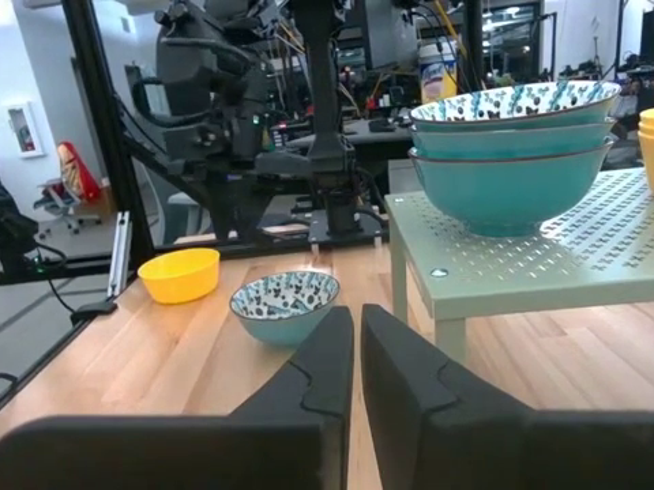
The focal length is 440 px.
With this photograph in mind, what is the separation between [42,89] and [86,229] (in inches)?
60.46

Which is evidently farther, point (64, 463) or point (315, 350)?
point (315, 350)

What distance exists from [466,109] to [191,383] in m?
0.35

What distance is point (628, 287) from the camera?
0.689ft

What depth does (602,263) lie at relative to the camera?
23.0 cm

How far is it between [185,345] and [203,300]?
0.410 ft

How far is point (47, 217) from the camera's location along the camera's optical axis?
15.479 ft

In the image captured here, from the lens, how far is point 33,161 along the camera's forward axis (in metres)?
4.74

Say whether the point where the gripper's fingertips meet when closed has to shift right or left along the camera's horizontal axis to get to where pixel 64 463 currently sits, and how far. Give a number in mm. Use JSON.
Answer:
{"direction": "left", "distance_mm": 29}

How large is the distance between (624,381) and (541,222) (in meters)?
0.20

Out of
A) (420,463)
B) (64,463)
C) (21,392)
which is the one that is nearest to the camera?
(64,463)

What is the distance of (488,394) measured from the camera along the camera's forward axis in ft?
0.21

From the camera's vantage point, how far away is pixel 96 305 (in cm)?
63.6

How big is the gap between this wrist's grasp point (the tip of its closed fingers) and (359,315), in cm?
41.0

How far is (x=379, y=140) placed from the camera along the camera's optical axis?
3.438ft

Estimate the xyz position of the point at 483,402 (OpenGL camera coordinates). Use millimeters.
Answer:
(22, -22, -61)

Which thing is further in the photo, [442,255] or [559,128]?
[442,255]

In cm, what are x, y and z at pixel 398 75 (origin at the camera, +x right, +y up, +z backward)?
(21.8, 51.8, -135.6)

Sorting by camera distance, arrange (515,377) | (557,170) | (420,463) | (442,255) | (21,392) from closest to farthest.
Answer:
1. (420,463)
2. (557,170)
3. (442,255)
4. (515,377)
5. (21,392)

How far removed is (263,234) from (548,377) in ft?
1.75

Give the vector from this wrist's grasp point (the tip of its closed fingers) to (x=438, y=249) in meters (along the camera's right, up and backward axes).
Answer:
(0.060, 0.016, -0.164)

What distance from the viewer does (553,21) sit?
4.62 meters

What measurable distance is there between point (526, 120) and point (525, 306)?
9.4cm

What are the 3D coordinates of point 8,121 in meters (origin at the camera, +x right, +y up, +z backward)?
(-3.401, 1.317, -4.594)

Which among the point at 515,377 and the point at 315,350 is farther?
the point at 515,377

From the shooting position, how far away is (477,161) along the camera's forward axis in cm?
23.9

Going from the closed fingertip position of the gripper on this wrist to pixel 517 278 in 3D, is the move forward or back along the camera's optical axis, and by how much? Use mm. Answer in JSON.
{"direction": "forward", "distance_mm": 116}
